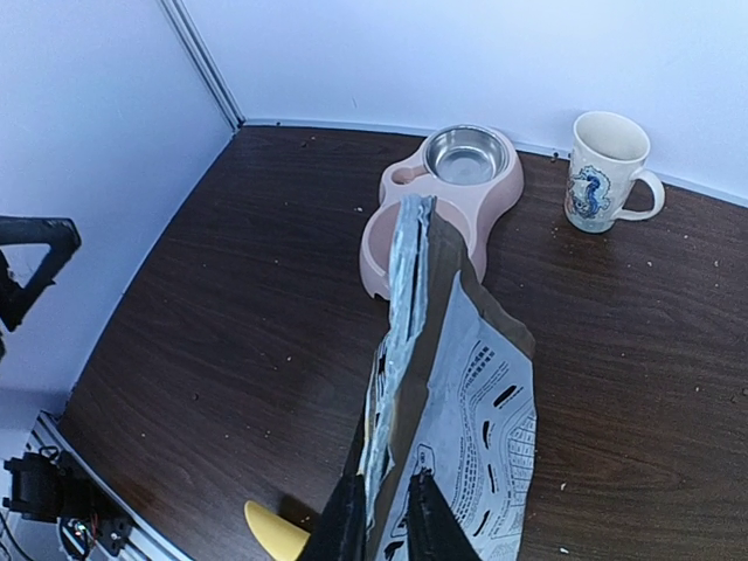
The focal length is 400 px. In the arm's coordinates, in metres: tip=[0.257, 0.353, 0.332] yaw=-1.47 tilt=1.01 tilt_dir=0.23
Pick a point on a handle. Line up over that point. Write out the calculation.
Handle: at (643, 174)
Going straight down, the gripper lands at: (386, 490)
Gap right in the image: about 0.253 m
Gap up in the image: about 0.283 m
Image right, in the arm's axes = (cos(yaw), sin(yaw)) = (cos(-1.47), sin(-1.47)) = (0.101, -0.995)
Image up, in the arm's axes = (-sin(yaw), cos(yaw)) = (0.995, 0.101)
Move = gap right * image right + gap up * image up = 0.253 * (0.101, -0.995) + 0.283 * (0.995, 0.101) = (0.307, -0.223) m
Target = tip + move = (0.257, 0.353) + (0.307, -0.223) = (0.564, 0.130) m
Length of the move = sqrt(0.307^2 + (-0.223)^2) = 0.379 m
Already lined up (within 0.02 m)? 0.379 >= 0.02, so no
